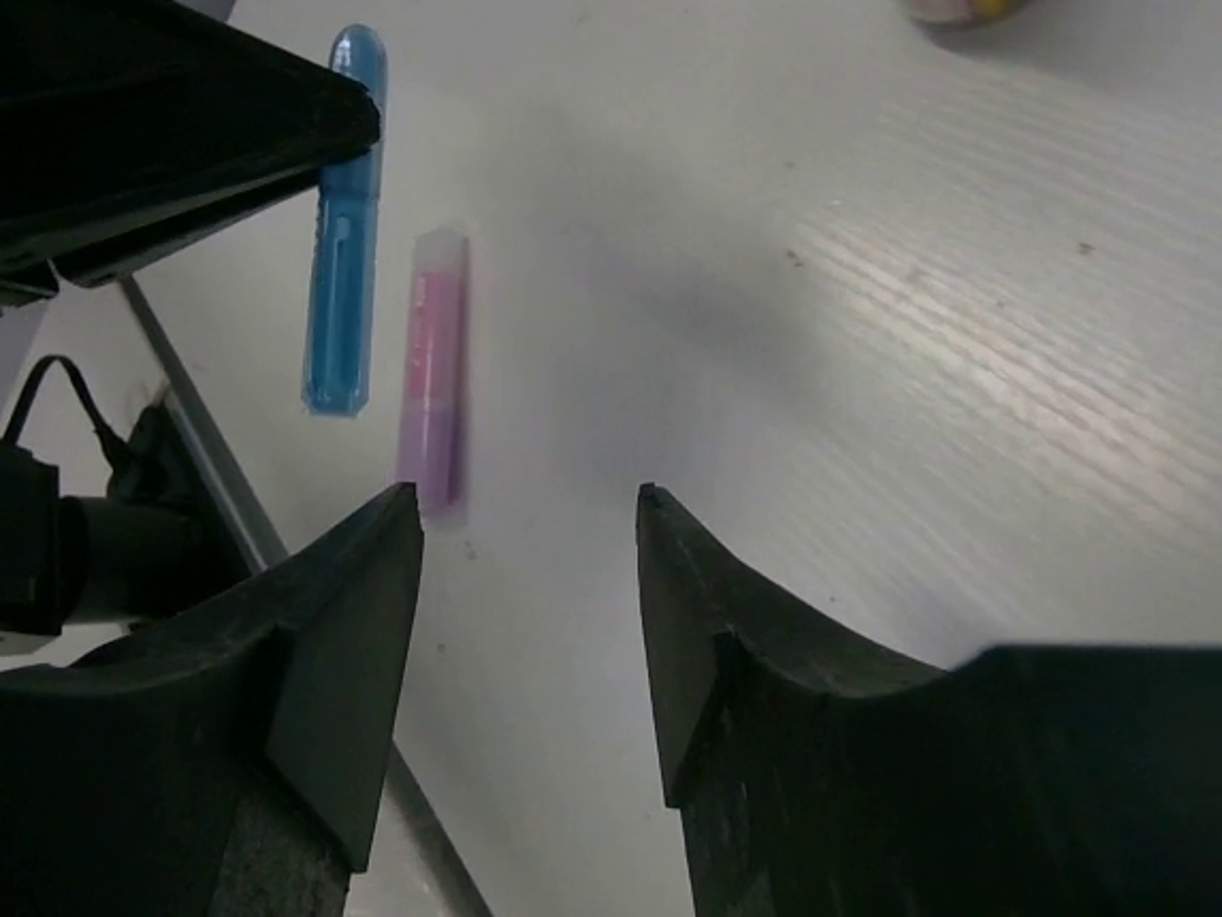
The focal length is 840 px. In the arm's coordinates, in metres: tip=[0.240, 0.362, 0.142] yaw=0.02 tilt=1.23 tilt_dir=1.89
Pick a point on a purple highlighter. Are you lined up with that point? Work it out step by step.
Purple highlighter: pixel (433, 384)
Going straight down, the gripper lands at: (807, 548)
Offset right in the image ≈ -0.142 m
Offset up in the image ≈ 0.068 m
Image right, in the arm's axes = (cos(yaw), sin(yaw)) = (cos(0.02), sin(0.02)) = (1.000, 0.020)
Image up, in the arm's axes = (-sin(yaw), cos(yaw)) = (-0.020, 1.000)
Move = offset right × image right + offset up × image up = -0.142 × (1.000, 0.020) + 0.068 × (-0.020, 1.000) = (-0.143, 0.065) m
New position = tip + move = (0.240, 0.362) + (-0.143, 0.065) = (0.097, 0.427) m
Distance to move = √((-0.143)² + 0.065²) = 0.157 m
Lined up (within 0.02 m)? 0.157 ≥ 0.02, so no
